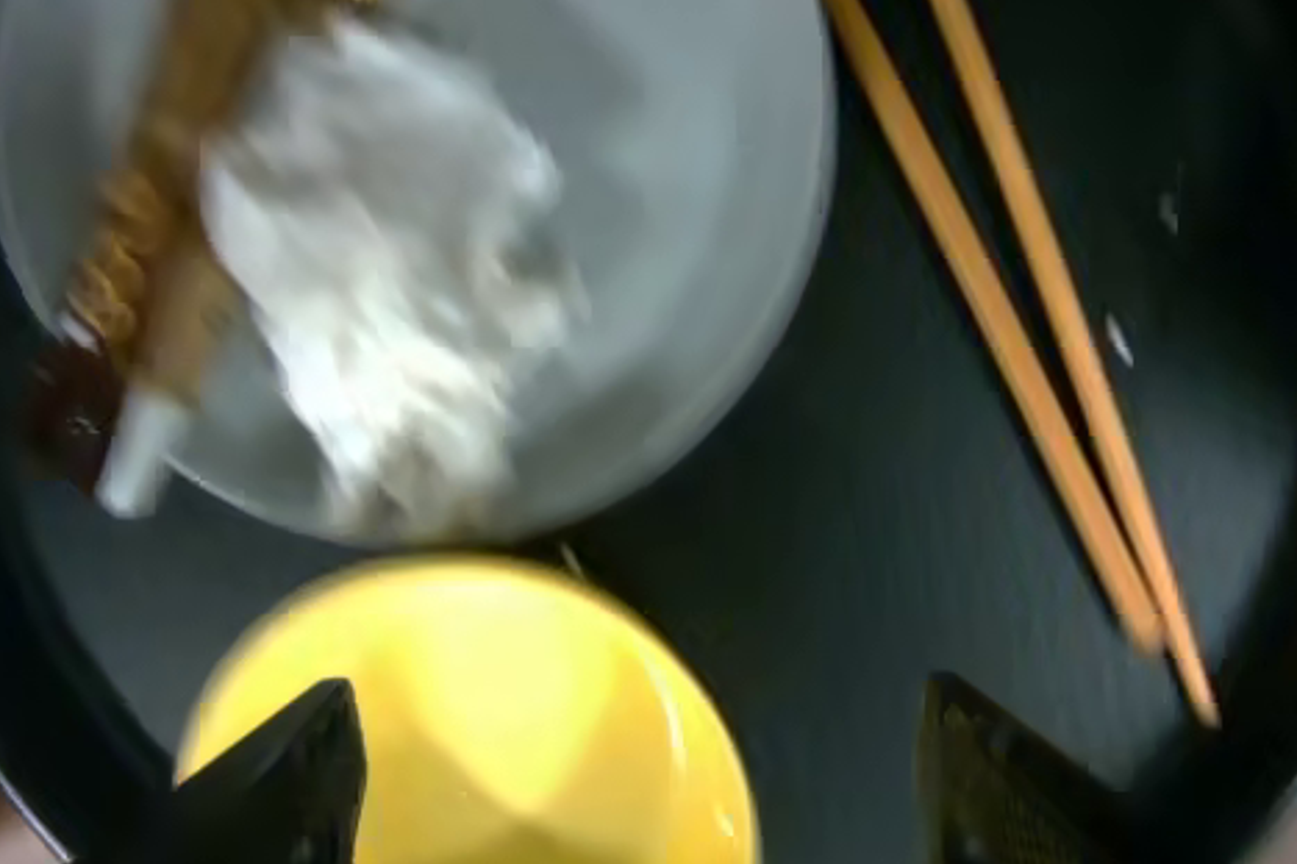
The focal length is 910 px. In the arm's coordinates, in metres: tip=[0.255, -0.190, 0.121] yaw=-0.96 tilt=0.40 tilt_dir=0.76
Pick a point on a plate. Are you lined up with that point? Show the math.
Plate: pixel (634, 18)
Going straight down, the gripper lands at: (676, 509)
Offset right in the image ≈ -0.010 m
Offset up in the image ≈ 0.116 m
Image right, in the arm's axes = (cos(yaw), sin(yaw)) = (cos(-0.96), sin(-0.96)) = (0.574, -0.819)
Image up, in the arm's axes = (-sin(yaw), cos(yaw)) = (0.819, 0.574)
Move = offset right · image right + offset up · image up = -0.010 · (0.574, -0.819) + 0.116 · (0.819, 0.574) = (0.089, 0.075) m
Target = tip + move = (0.255, -0.190) + (0.089, 0.075) = (0.344, -0.115) m
Distance to move = √(0.089² + 0.075²) = 0.116 m
Lined up (within 0.02 m)? 0.116 ≥ 0.02, so no
